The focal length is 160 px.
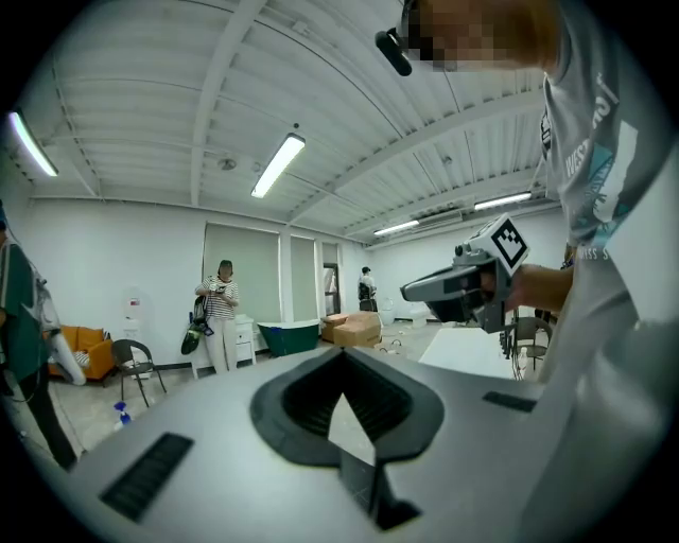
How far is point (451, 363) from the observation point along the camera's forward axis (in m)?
1.04

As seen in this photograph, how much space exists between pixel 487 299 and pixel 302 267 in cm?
379.7

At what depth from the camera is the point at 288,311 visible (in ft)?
10.81

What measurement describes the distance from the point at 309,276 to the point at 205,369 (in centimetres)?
287.1

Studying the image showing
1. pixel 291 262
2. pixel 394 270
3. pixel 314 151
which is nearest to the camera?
pixel 314 151

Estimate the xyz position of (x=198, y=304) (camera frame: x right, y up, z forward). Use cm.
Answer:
(-187.9, -45.8, 169.4)

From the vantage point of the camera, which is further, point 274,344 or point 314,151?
point 274,344

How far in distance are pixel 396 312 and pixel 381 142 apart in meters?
4.62

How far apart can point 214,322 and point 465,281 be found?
241.2cm

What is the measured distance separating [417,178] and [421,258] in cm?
270.0

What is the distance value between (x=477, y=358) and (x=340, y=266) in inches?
155.20

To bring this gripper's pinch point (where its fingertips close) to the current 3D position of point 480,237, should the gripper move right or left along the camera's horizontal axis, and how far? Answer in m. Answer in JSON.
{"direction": "right", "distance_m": 0.207}

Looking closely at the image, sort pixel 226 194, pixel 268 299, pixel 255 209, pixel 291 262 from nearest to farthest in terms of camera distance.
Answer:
1. pixel 226 194
2. pixel 255 209
3. pixel 268 299
4. pixel 291 262

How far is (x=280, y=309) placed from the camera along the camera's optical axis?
10.823 feet

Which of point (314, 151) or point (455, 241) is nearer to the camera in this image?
point (314, 151)

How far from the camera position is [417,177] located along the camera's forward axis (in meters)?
2.25

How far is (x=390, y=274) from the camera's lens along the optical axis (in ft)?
16.69

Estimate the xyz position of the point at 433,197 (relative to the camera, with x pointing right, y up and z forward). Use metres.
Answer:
(1.869, 1.464, 2.772)

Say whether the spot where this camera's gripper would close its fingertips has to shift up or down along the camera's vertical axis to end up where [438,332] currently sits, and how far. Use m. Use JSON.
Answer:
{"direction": "down", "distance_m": 0.723}

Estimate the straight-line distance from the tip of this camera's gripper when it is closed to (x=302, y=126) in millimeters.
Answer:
1998

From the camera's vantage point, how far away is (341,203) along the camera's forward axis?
3.05m

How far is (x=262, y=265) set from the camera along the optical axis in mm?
3130

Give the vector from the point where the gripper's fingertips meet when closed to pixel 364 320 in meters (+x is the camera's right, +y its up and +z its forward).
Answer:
(0.459, -0.913, 2.854)

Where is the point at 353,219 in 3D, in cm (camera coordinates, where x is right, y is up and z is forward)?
(34.3, 129.2, 386.1)

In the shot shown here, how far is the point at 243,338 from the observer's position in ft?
6.98

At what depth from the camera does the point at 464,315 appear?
0.716 ft
